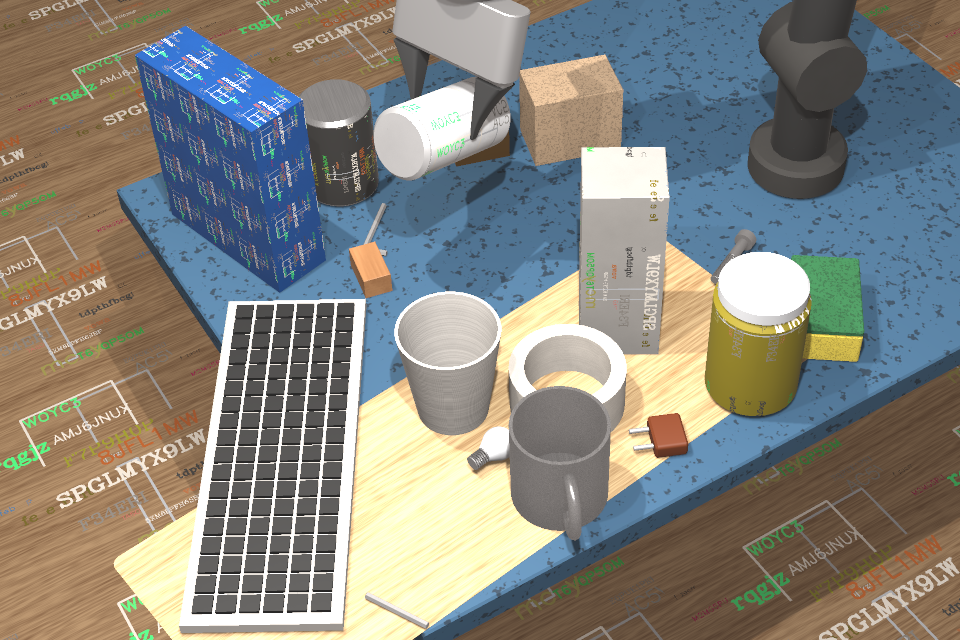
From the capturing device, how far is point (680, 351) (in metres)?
1.464

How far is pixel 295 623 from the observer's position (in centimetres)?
126.3

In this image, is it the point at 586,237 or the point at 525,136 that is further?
the point at 525,136

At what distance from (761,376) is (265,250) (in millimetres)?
478

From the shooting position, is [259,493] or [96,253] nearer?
[259,493]

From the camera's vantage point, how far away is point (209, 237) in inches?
62.19

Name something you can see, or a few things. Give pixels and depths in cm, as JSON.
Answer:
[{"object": "jar", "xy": [757, 333], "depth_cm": 132.5}, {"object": "can", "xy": [341, 141], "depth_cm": 155.0}]

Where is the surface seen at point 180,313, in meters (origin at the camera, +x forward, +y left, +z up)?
(2.403, 0.451, 0.010)

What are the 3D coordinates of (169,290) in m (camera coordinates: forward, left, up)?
(2.437, 0.474, 0.045)

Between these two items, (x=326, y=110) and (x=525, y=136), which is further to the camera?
(x=525, y=136)

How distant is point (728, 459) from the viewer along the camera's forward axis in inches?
54.21

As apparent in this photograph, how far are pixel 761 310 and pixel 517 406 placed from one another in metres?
0.216

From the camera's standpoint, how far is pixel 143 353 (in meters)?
2.349

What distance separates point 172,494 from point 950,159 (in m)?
1.121

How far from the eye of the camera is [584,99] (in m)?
1.600

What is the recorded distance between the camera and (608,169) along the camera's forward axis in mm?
1347

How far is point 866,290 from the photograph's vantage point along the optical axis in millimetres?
1510

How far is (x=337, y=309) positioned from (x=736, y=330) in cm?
38.3
